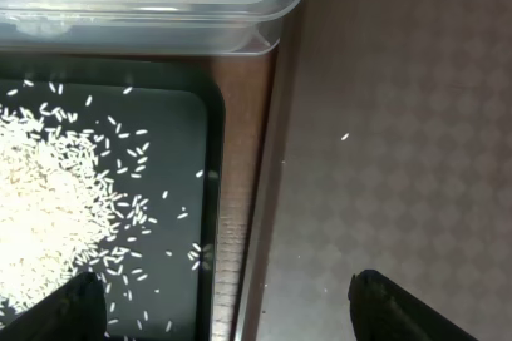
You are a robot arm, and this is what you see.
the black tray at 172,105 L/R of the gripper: Left
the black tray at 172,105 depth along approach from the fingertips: 6.6 inches
